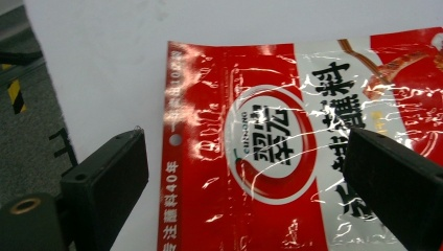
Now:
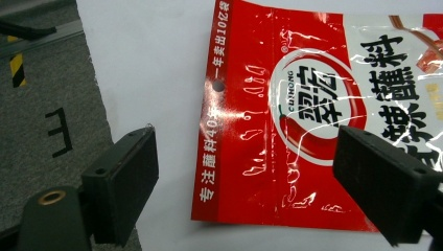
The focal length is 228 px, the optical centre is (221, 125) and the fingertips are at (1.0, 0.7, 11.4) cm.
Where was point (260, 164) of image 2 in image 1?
[218, 211]
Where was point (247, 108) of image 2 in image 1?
[203, 156]
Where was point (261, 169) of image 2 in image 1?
[219, 216]
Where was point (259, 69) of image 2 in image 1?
[214, 115]
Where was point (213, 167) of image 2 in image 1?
[175, 221]
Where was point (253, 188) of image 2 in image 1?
[212, 235]
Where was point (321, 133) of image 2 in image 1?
[273, 173]
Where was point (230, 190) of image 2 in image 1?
[191, 240]
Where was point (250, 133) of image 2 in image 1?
[207, 181]
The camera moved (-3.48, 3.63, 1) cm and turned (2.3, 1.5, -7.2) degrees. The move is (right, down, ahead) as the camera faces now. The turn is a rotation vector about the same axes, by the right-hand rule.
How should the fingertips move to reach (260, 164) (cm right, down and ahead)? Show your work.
In image 1: (218, 211)
Lens distortion: small
Without the rotation = (218, 211) rotated by (-2.3, -1.5, 7.2) degrees = (200, 220)
Parallax in x = 200 - 260 = -60 px
Pixels from centre = 200 - 221 = -21 px
Depth = (focal length * move right - pixels from centre * move ahead) / parallax = (228 * (-3.48) - (-21) * 1) / (-60) = (-793.44 - (-21)) / (-60) = -772.44 / (-60) = 12.9 cm
Right of the camera = (x - centre x) * depth / focal length = (260 - 221) * 12.9 / 228 = 2.2 cm
Down from the camera = (y - centre y) * depth / focal length = (164 - 125) * 12.9 / 228 = 2.2 cm
Offset = (right, down, depth) - fingertips = (2.2, 2.2, 12.9) - (1.0, 0.7, 11.4) = (1.2, 1.5, 1.5) cm
If I closed now, would that point be between the fingertips? no
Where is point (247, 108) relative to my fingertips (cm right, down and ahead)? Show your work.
In image 1: (203, 156)
Lens distortion: small
Without the rotation = (203, 156) rotated by (-2.3, -1.5, 7.2) degrees = (193, 163)
Parallax in y = 163 - 108 = 55 px
Pixels from centre = 163 - 125 = 38 px
Depth = (focal length * move down - pixels from centre * move ahead) / parallax = (228 * 3.63 - 38 * 1) / 55 = (827.64 - 38) / 55 = 789.64 / 55 = 14.4 cm
Right of the camera = (x - centre x) * depth / focal length = (247 - 221) * 14.4 / 228 = 1.6 cm
Down from the camera = (y - centre y) * depth / focal length = (108 - 125) * 14.4 / 228 = -1.1 cm
Offset = (right, down, depth) - fingertips = (1.6, -1.1, 14.4) - (1.0, 0.7, 11.4) = (0.6, -1.8, 3.0) cm
If I closed now, would that point be between the fingertips? no
